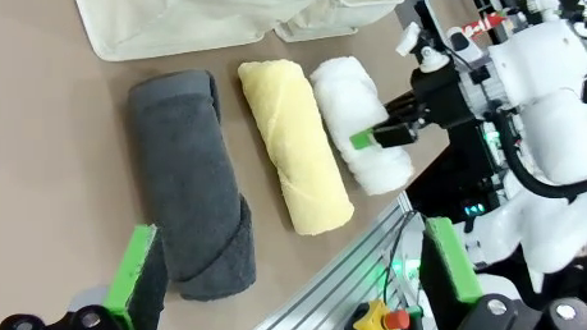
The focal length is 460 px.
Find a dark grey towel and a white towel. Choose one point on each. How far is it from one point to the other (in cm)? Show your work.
Dark grey towel: pixel (201, 212), depth ≈ 38.3 cm
White towel: pixel (345, 92), depth ≈ 66.6 cm
Gap in the image plane ≈ 19.2 cm
Depth gap = 66.6 − 38.3 = 28.3 cm
Straight-line distance = √(gap in the image plane² + depth gap²) = √(19.2² + 28.3²) = 34.2 cm
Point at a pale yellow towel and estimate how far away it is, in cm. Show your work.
Position in the image: (278, 91)
Opposite edges: (267, 61), (329, 229)
Apparent span = √((329 − 267)² + (229 − 61)²) = 179 px
True span ≈ 21.2 cm
Distance = focal length × true span / apparent span = 460 × 21.2 / 179 = 54.5 cm
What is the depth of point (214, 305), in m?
0.431
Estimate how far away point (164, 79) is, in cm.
40.5
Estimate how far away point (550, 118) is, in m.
0.508
